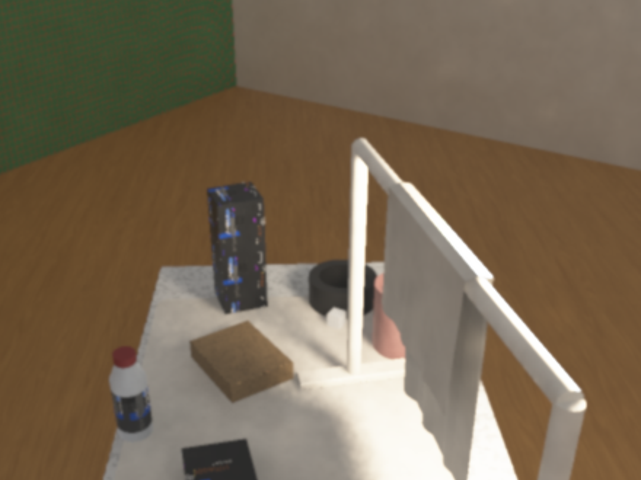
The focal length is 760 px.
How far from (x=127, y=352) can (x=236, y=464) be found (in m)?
0.20

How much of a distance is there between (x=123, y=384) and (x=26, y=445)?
1503 millimetres

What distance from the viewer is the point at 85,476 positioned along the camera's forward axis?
2112mm

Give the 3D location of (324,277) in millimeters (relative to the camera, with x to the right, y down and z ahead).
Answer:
(4, 65, 1294)

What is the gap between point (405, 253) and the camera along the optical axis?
0.78m

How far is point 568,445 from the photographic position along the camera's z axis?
1.746 feet

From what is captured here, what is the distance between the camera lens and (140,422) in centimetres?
96.5

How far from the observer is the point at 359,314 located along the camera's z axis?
104.7cm

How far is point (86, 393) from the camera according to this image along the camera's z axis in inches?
96.04

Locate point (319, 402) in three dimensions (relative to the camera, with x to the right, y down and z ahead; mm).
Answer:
(-2, 226, 1056)

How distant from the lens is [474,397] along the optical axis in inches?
28.22

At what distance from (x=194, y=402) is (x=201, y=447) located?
127mm

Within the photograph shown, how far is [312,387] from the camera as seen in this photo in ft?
3.54

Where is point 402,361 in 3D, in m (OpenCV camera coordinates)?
(0.116, 0.178, 1.123)

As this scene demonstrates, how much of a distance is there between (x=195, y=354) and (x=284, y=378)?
140mm

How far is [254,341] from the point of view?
1128mm
